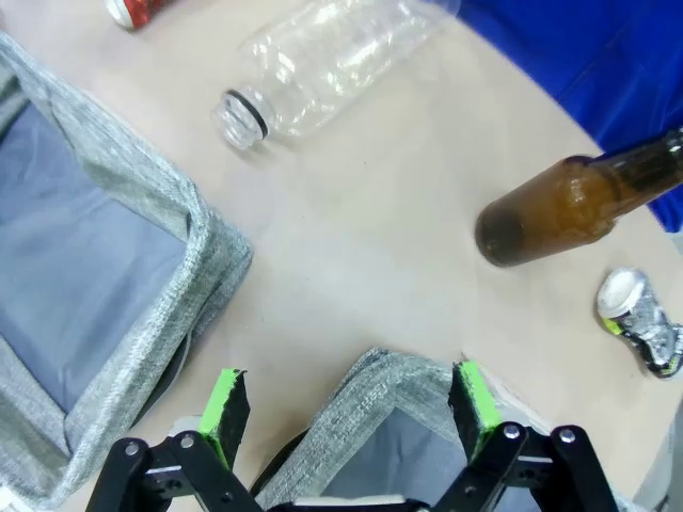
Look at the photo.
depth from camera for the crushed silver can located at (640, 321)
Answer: 271 millimetres
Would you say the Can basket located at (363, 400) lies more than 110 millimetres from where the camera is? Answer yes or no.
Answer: Yes
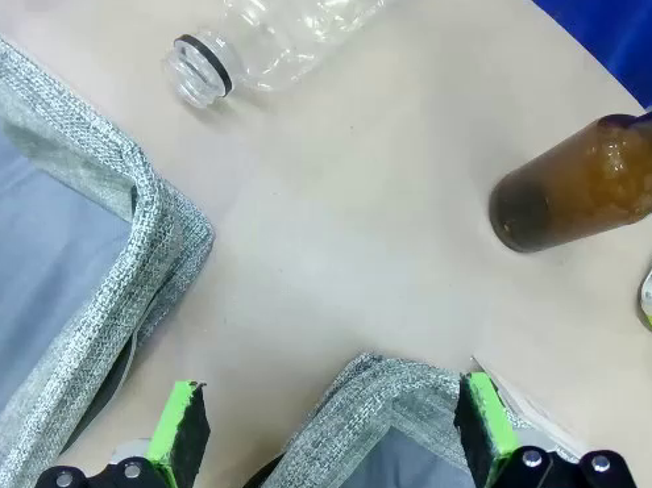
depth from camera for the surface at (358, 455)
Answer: 249 millimetres
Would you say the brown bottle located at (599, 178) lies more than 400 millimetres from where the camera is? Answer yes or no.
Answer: No
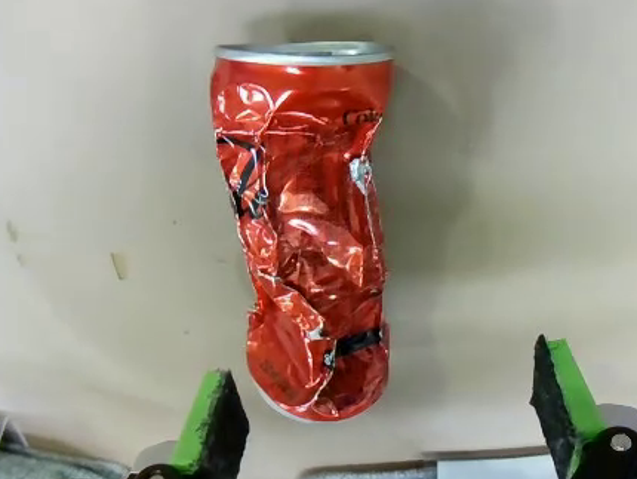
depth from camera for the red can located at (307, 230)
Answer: 156 millimetres
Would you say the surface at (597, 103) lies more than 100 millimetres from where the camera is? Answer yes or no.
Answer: Yes
